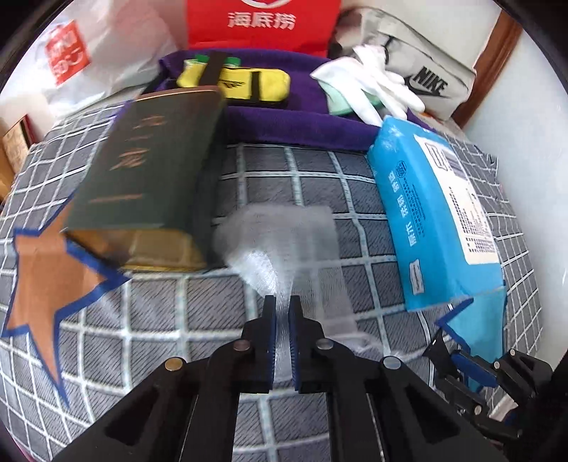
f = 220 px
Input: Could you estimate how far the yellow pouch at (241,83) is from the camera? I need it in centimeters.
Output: 17.2 centimeters.
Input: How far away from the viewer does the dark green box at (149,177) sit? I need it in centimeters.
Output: 8.2 centimeters.
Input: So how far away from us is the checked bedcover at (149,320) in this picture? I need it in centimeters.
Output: 11.3 centimeters.
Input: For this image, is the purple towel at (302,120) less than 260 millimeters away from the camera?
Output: Yes.
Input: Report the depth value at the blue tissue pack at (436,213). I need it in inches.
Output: 4.4 inches.
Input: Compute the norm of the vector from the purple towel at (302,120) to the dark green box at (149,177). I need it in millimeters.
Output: 131 millimeters.
